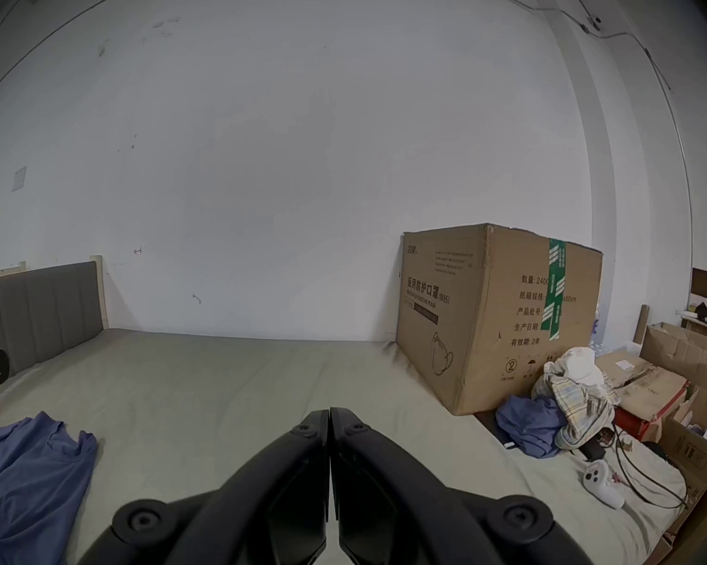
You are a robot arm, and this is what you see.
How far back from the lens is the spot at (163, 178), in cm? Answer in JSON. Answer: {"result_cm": 96.7}
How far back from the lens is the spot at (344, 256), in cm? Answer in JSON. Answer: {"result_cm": 114.5}
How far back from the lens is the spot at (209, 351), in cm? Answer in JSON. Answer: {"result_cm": 89.7}
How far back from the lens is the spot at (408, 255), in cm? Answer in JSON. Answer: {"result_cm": 110.2}
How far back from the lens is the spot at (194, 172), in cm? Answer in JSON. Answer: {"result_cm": 99.1}
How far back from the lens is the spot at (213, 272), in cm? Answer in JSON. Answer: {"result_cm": 106.6}
